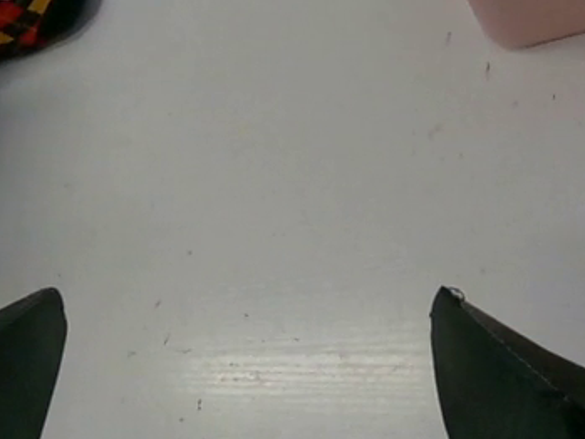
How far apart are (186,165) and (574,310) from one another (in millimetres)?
279

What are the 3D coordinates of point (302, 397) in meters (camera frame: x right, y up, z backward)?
(0.006, -0.104, -0.384)

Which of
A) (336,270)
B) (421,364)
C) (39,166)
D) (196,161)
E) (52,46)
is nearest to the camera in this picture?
(421,364)

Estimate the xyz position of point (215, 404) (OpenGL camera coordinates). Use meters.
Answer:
(-0.048, -0.116, -0.409)

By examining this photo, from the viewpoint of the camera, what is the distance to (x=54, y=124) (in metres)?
0.571

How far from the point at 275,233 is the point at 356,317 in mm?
81

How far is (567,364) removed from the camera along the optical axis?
10.1cm

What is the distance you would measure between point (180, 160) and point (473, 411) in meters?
0.397

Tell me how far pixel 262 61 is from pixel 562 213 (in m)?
0.239

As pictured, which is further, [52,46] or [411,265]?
[52,46]

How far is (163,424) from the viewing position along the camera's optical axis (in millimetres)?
422

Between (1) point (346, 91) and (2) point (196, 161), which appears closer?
(1) point (346, 91)

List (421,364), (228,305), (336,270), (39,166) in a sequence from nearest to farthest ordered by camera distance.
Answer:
1. (421,364)
2. (336,270)
3. (228,305)
4. (39,166)

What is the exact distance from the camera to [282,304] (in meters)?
0.410

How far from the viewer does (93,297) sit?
19.10 inches

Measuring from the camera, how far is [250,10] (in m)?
0.503

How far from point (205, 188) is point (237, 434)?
0.171 metres

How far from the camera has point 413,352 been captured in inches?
14.29

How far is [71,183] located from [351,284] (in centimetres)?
26.8

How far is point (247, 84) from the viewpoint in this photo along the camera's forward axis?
482mm

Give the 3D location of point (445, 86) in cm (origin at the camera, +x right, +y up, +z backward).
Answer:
(9.3, 8.2, -40.7)

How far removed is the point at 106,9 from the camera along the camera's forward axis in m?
0.588

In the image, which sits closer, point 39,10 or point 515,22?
point 515,22
